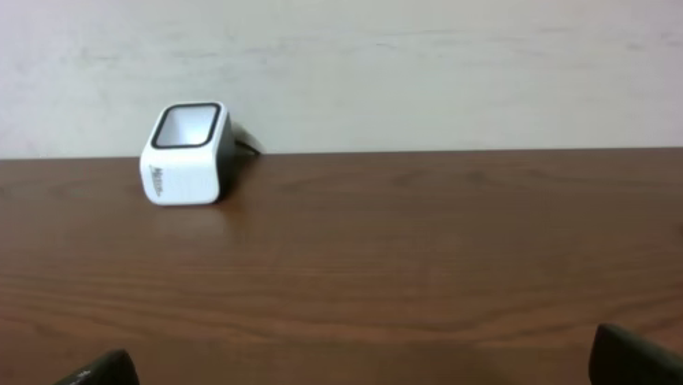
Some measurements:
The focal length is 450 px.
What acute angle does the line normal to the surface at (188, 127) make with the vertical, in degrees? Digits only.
18
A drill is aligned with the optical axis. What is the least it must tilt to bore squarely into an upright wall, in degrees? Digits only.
29
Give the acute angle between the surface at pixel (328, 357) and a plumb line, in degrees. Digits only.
90
